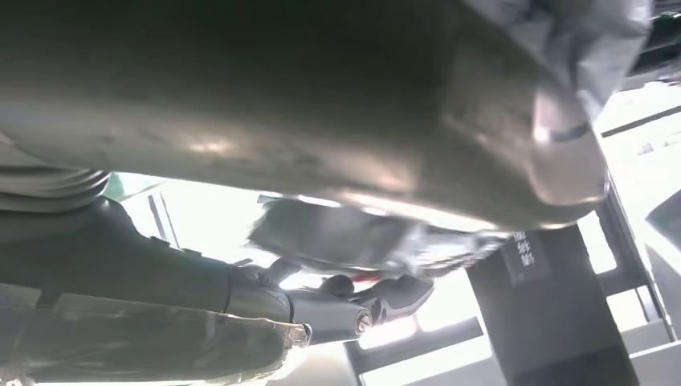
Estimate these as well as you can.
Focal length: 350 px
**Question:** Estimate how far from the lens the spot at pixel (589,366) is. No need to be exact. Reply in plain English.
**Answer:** The depth is 36 centimeters.

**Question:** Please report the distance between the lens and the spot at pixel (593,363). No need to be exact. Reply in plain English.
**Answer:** About 36 centimeters from the camera.

